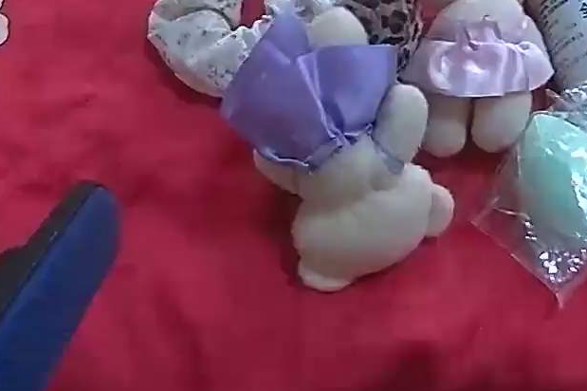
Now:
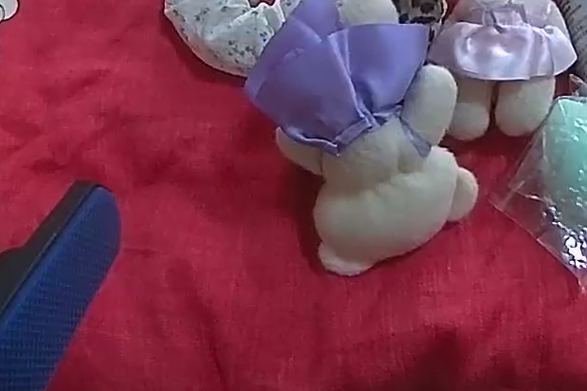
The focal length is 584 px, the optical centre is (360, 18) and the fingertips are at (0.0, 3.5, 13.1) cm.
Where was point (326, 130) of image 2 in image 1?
[299, 150]
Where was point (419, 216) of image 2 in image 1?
[395, 233]
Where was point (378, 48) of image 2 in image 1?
[347, 70]
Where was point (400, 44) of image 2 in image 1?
[369, 64]
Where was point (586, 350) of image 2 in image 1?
[565, 363]
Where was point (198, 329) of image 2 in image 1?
[181, 344]
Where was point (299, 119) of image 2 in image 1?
[272, 139]
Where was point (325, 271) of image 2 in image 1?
[305, 288]
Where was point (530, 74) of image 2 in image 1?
[505, 90]
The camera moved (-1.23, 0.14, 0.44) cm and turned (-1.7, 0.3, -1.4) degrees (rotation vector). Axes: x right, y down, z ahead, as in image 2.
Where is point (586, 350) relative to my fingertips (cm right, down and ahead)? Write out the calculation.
In image 1: (565, 363)
Lens distortion: too large to triangulate
Depth: about 18.0 cm
Right of the camera: about 8.4 cm
Down from the camera: about 12.4 cm
Offset = (right, down, depth) - fingertips = (8.4, 12.4, 18.0) - (0.0, 3.5, 13.1) = (8.4, 8.9, 4.9) cm
Between the fingers? no
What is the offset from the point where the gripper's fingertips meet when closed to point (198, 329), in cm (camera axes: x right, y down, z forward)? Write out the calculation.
In image 1: (181, 344)
Lens distortion: too large to triangulate
Depth: about 19.3 cm
Right of the camera: about -6.2 cm
Down from the camera: about 11.8 cm
Offset = (right, down, depth) - fingertips = (-6.2, 11.8, 19.3) - (0.0, 3.5, 13.1) = (-6.2, 8.3, 6.2) cm
Between the fingers? no
